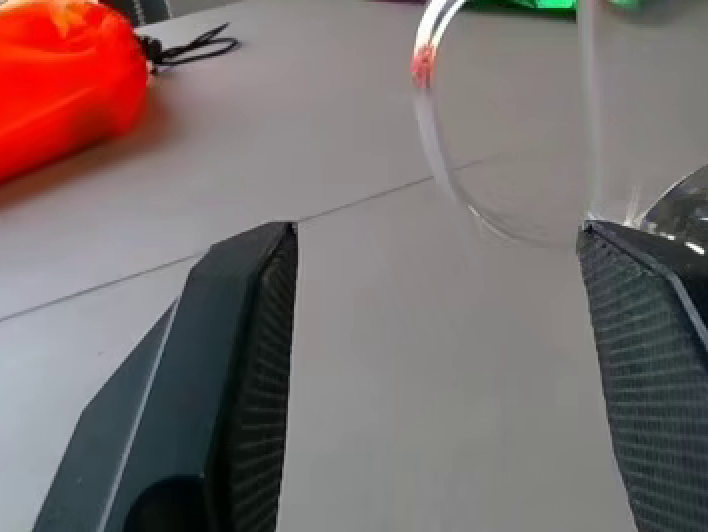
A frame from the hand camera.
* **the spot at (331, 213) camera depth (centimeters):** 24.8
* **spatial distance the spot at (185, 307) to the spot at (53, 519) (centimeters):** 2.1
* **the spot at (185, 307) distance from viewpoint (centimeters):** 7.5
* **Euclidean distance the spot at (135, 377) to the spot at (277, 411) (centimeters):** 1.8
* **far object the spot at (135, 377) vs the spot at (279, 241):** spot at (279, 241)
